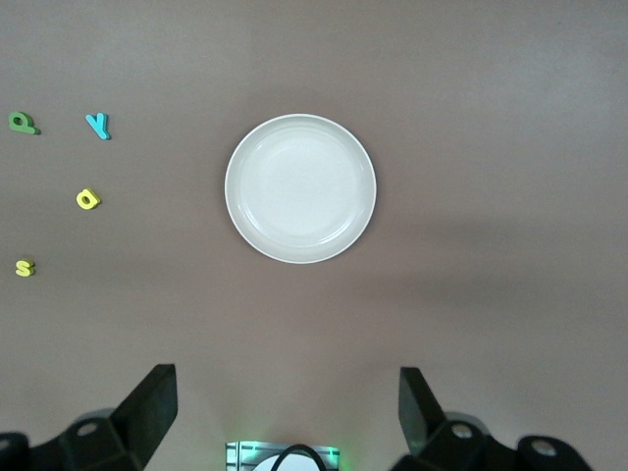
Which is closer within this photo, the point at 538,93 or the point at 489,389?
the point at 538,93

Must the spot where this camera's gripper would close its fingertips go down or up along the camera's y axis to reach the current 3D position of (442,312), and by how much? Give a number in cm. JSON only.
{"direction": "down", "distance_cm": 5.5}

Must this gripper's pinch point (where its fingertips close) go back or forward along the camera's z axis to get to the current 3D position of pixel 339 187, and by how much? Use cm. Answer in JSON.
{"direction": "forward", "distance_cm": 35.2}

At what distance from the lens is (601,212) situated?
530 mm

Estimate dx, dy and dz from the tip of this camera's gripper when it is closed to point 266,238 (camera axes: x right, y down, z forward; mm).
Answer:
(-59, -57, 367)

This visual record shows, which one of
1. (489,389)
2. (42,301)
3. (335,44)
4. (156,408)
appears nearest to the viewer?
(156,408)

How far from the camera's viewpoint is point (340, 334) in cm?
58.7

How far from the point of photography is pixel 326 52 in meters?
0.47

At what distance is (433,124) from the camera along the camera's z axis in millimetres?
496

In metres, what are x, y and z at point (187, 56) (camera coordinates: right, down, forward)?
(-0.161, -0.226, 0.472)

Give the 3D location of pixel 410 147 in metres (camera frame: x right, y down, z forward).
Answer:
(0.125, -0.119, 0.505)

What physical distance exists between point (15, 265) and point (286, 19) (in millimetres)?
519

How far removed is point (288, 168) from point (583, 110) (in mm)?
393

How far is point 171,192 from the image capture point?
52.3 centimetres

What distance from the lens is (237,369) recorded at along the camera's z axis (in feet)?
1.99

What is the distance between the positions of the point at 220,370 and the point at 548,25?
663 mm

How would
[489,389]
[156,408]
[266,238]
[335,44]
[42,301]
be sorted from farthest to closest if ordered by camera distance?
[489,389] > [42,301] > [266,238] > [335,44] > [156,408]

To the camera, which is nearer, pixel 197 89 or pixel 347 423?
pixel 197 89

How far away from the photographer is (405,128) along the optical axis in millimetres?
498

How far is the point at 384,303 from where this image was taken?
57.1 centimetres

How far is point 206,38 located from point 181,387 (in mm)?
521

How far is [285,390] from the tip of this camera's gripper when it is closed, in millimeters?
494

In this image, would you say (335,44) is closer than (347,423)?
Yes

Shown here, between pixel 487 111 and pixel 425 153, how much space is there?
0.308 ft

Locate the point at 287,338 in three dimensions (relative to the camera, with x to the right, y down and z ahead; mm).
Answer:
(-44, 157, 589)

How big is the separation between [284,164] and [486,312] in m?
0.38

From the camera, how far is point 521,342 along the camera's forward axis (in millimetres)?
591
